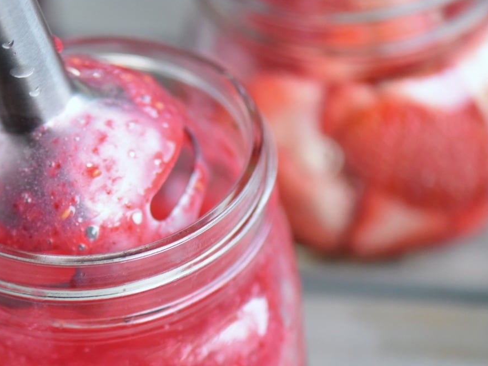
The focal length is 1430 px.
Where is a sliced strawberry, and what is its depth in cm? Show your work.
Location: (306, 161)
Edge pixels: (279, 74), (332, 251)
Apparent span = sqrt((332 - 279)**2 + (251 - 74)**2) = 185 px
Real span ~ 4.8 cm
Distance = focal length * real span / apparent span = 1430 * 4.8 / 185 = 37.1 cm
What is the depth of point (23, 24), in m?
0.283
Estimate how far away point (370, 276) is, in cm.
38.9
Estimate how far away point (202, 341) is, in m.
0.306
